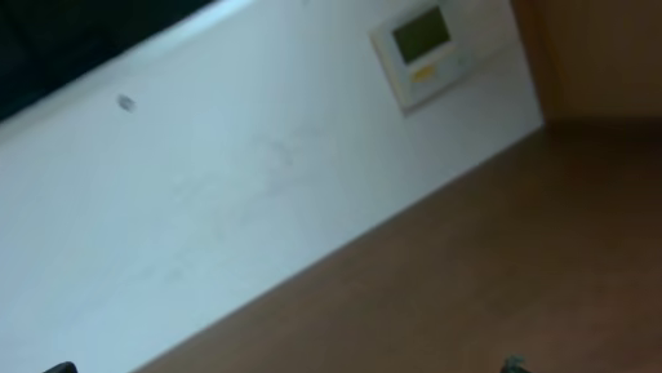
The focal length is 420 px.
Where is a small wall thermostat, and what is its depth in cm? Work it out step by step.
Pixel: (426, 58)
Opposite edges: (385, 69), (461, 31)
Apparent size = sqrt((461 - 385)**2 + (69 - 31)**2) = 85 px
True size ~ 13.1 cm
Distance from the camera = focal length * true size / apparent size = 420 * 13.1 / 85 = 64.7 cm
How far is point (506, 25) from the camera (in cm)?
63.2
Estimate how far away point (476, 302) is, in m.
0.402
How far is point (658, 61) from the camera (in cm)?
50.0
